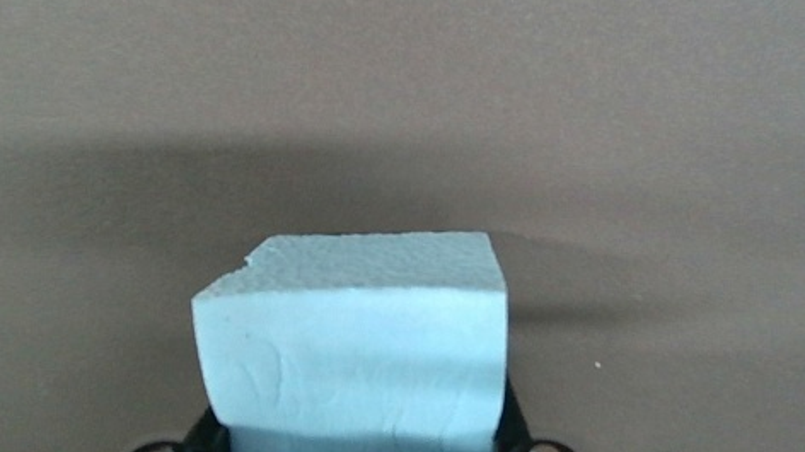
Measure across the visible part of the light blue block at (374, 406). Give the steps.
Real size ≈ 5.4 cm
Edges: (214, 406), (500, 406)
Size in pixels = 500 − 214 = 286 px
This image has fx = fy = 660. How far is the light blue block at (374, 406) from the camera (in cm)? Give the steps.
Distance = focal length × real size / size in pixels = 660 × 5.4 / 286 = 12.5 cm
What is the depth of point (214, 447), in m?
0.12
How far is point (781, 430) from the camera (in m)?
0.19
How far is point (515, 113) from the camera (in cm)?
17.2
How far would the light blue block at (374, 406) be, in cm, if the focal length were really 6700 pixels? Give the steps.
Distance = focal length × real size / size in pixels = 6700 × 5.4 / 286 = 126.5 cm
